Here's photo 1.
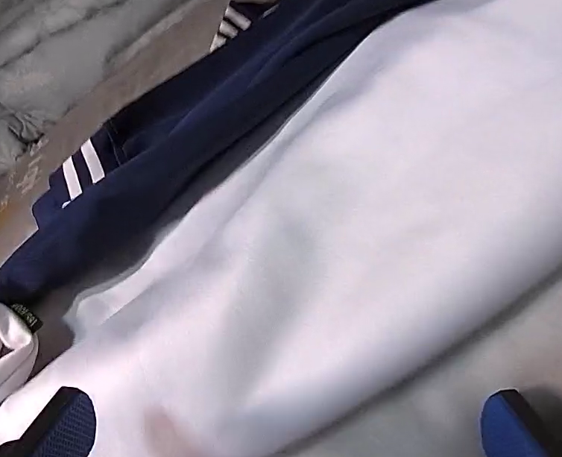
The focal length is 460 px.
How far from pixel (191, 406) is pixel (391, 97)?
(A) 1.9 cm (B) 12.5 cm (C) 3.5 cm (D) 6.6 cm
B
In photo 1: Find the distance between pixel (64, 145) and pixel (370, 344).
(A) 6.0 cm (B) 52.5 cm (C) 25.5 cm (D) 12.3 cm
B
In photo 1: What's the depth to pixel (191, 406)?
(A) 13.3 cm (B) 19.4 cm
A
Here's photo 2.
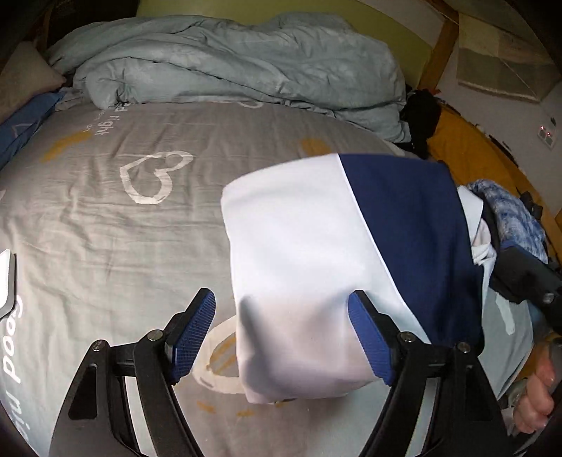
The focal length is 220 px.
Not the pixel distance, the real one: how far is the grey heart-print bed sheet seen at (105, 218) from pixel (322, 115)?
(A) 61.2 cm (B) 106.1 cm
A
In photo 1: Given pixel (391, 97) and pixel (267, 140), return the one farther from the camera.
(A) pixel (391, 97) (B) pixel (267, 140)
B
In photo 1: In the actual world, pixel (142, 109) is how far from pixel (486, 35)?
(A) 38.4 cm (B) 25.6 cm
B
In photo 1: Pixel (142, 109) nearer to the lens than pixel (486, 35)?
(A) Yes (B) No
B
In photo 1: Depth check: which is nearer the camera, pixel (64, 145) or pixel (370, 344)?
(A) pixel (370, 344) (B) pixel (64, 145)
A
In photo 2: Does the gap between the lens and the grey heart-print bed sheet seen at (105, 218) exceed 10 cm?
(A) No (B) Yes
B
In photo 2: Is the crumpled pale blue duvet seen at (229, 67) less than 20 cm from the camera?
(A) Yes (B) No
B
